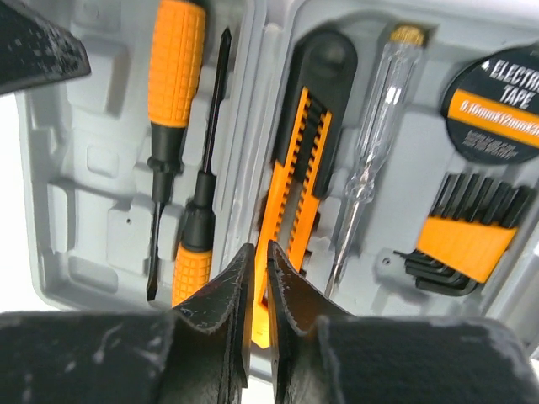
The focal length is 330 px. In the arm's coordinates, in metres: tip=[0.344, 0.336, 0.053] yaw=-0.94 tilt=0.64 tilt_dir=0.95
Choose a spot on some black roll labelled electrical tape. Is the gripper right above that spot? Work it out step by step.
Black roll labelled electrical tape: pixel (504, 101)
Where the gripper would land: (266, 241)
Offset right in the picture ≈ 0.092 m
Offset up in the picture ≈ 0.065 m
Picture right, in the arm's axes = (cos(yaw), sin(yaw)) = (cos(-0.94), sin(-0.94)) = (0.590, -0.808)
Picture up, in the arm's axes = (-sin(yaw), cos(yaw)) = (0.808, 0.590)
Move = offset right × picture right + offset up × picture up = 0.092 × (0.590, -0.808) + 0.065 × (0.808, 0.590) = (0.107, -0.036) m
Goal = tip + move = (0.344, 0.336) + (0.107, -0.036) = (0.451, 0.300) m
Distance to move = √(0.107² + (-0.036)²) = 0.113 m
Lined up (within 0.02 m)? 0.113 ≥ 0.02, so no
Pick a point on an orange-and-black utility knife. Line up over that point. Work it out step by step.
Orange-and-black utility knife: pixel (296, 161)
Where the gripper would land: (266, 241)
Offset right in the picture ≈ 0.013 m
Offset up in the picture ≈ 0.039 m
Picture right, in the arm's axes = (cos(yaw), sin(yaw)) = (cos(-0.94), sin(-0.94)) = (0.590, -0.808)
Picture up, in the arm's axes = (-sin(yaw), cos(yaw)) = (0.808, 0.590)
Move = offset right × picture right + offset up × picture up = 0.013 × (0.590, -0.808) + 0.039 × (0.808, 0.590) = (0.039, 0.013) m
Goal = tip + move = (0.344, 0.336) + (0.039, 0.013) = (0.383, 0.349) m
Distance to move = √(0.039² + 0.013²) = 0.041 m
Lined up to begin with (within 0.02 m)? 0.041 ≥ 0.02, so no
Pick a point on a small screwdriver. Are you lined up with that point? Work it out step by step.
Small screwdriver: pixel (195, 240)
Where the gripper would land: (266, 241)
Offset right in the picture ≈ -0.037 m
Offset up in the picture ≈ -0.004 m
Picture right, in the arm's axes = (cos(yaw), sin(yaw)) = (cos(-0.94), sin(-0.94)) = (0.590, -0.808)
Picture up, in the arm's axes = (-sin(yaw), cos(yaw)) = (0.808, 0.590)
Move = offset right × picture right + offset up × picture up = -0.037 × (0.590, -0.808) + (-0.004) × (0.808, 0.590) = (-0.025, 0.028) m
Goal = tip + move = (0.344, 0.336) + (-0.025, 0.028) = (0.319, 0.364) m
Distance to move = √((-0.025)² + 0.028²) = 0.038 m
Lined up (within 0.02 m)? 0.038 ≥ 0.02, so no
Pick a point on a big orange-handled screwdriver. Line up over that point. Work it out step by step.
Big orange-handled screwdriver: pixel (175, 61)
Where the gripper would land: (266, 241)
Offset right in the picture ≈ -0.039 m
Offset up in the picture ≈ 0.081 m
Picture right, in the arm's axes = (cos(yaw), sin(yaw)) = (cos(-0.94), sin(-0.94)) = (0.590, -0.808)
Picture up, in the arm's axes = (-sin(yaw), cos(yaw)) = (0.808, 0.590)
Move = offset right × picture right + offset up × picture up = -0.039 × (0.590, -0.808) + 0.081 × (0.808, 0.590) = (0.042, 0.079) m
Goal = tip + move = (0.344, 0.336) + (0.042, 0.079) = (0.386, 0.415) m
Distance to move = √(0.042² + 0.079²) = 0.089 m
Lined up to begin with (within 0.02 m)? 0.089 ≥ 0.02, so no
